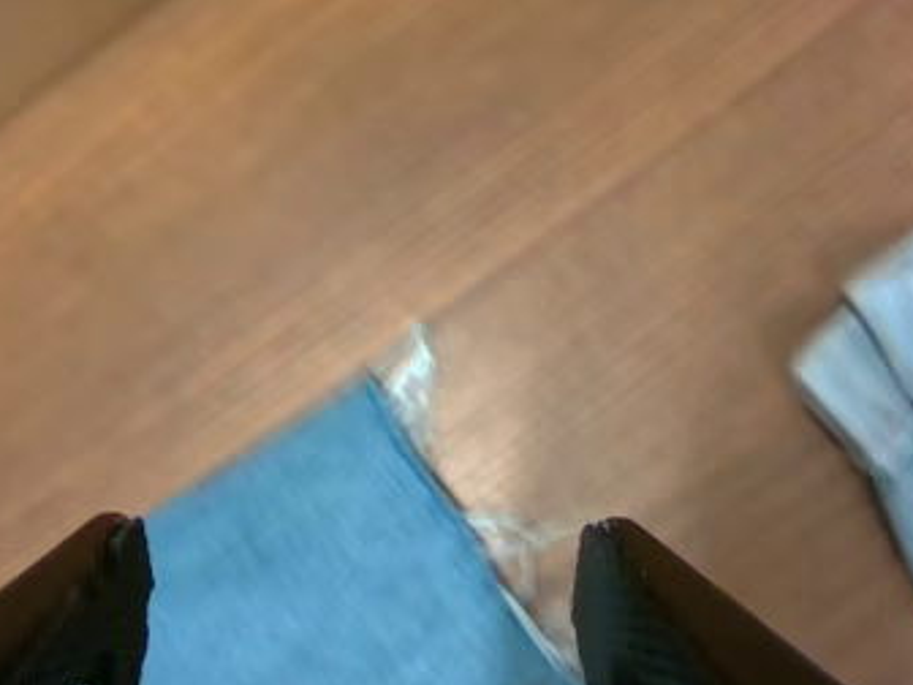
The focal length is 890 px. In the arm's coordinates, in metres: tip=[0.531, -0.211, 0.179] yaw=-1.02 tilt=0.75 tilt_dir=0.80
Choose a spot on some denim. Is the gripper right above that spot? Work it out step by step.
Denim: at (332, 618)
Spot straight below the gripper: (498, 528)
Error right in the image ≈ -0.052 m
Error up in the image ≈ -0.027 m
Image right, in the arm's axes = (cos(yaw), sin(yaw)) = (cos(-1.02), sin(-1.02)) = (0.523, -0.852)
Image up, in the arm's axes = (-sin(yaw), cos(yaw)) = (0.852, 0.523)
Move = error right × image right + error up × image up = -0.052 × (0.523, -0.852) + (-0.027) × (0.852, 0.523) = (-0.050, 0.030) m
Target = tip + move = (0.531, -0.211) + (-0.050, 0.030) = (0.481, -0.181) m
Length of the move = √((-0.050)² + 0.030²) = 0.058 m
Lined up (within 0.02 m)? 0.058 ≥ 0.02, so no
